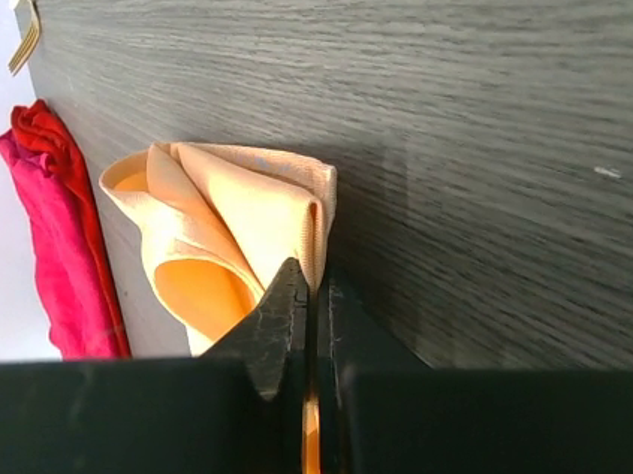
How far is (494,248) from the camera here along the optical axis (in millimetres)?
111

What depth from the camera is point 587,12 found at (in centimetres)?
8.1

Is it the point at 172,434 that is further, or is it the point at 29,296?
the point at 29,296

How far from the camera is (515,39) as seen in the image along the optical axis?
0.09 m

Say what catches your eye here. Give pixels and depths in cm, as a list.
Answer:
- napkin (229, 229): 18.4 cm

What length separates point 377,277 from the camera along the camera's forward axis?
14.9 cm

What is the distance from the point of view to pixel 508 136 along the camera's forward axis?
0.10 meters

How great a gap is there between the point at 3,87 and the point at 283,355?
0.71 metres

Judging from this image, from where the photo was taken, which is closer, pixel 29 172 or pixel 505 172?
pixel 505 172

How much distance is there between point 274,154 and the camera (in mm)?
167

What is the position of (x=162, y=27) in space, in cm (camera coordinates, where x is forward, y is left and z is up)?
(23.5, 6.3, 8.5)

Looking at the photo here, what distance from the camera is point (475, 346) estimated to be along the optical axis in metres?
0.12

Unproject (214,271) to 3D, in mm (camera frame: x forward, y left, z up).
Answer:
(200, 34, -11)

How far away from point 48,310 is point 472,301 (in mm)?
637

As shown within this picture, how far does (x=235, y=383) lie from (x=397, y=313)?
0.359 feet

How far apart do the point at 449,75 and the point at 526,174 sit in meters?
0.02

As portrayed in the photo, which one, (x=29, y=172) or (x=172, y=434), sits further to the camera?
(x=29, y=172)

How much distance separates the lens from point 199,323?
200 millimetres
